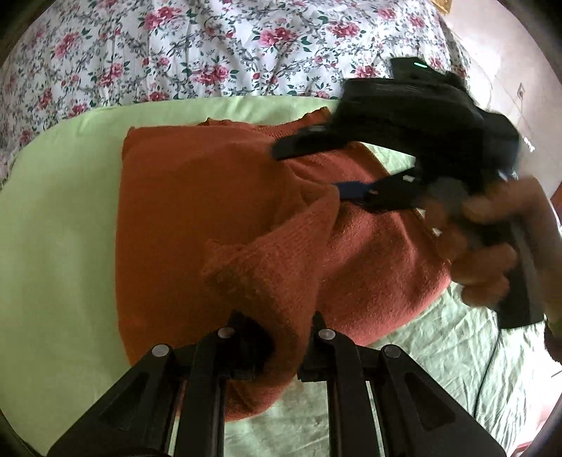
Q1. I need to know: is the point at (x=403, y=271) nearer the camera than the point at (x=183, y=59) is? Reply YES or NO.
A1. YES

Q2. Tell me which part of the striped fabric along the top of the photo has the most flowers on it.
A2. That fabric is floral, not striped.

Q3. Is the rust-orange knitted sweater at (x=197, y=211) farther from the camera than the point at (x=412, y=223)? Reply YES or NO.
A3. NO

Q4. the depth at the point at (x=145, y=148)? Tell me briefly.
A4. Approximately 17.5 cm.

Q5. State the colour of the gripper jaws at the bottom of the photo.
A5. The gripper jaws are black.

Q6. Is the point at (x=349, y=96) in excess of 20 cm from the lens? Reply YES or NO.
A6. NO

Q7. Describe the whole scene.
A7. A rust-orange garment lies on a pale green cloth, with white floral fabric behind it. A black gripper reaches in from the bottom and the garment is bunched up around its jaws. On the right, a hand holds another black gripper device that reaches over the garment.

